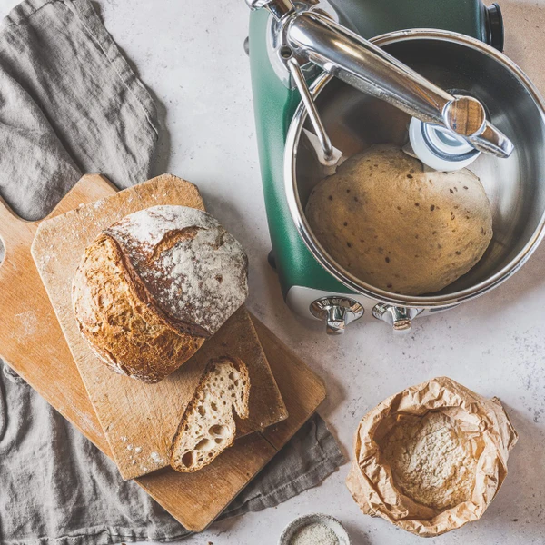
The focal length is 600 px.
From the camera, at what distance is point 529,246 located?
2.50ft

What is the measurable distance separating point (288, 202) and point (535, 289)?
0.56 metres

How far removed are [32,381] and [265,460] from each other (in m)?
0.41

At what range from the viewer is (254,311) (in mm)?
1081

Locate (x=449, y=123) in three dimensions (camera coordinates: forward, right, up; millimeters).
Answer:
(609, 178, 151)

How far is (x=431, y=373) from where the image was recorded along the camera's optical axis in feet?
3.50

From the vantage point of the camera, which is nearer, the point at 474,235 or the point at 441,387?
the point at 474,235

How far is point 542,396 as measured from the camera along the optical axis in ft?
3.46

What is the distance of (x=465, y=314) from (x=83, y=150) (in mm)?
743

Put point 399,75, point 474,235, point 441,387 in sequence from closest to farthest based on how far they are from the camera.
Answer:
point 399,75
point 474,235
point 441,387

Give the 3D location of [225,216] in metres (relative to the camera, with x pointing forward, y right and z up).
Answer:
(1.09, -0.08, 0.10)

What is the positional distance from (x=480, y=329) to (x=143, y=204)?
2.05 feet

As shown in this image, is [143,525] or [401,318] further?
[143,525]

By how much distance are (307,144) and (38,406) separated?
0.67m

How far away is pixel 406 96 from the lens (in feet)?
2.02

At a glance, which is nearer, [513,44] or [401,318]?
[401,318]

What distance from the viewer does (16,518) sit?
105 centimetres

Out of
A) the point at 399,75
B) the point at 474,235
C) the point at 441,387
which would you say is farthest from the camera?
the point at 441,387

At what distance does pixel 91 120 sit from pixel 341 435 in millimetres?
716

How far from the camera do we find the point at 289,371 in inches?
40.7

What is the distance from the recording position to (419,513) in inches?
38.1

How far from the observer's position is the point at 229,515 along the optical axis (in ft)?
3.43

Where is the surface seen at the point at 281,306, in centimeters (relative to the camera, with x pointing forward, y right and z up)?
(108, 2, -6)
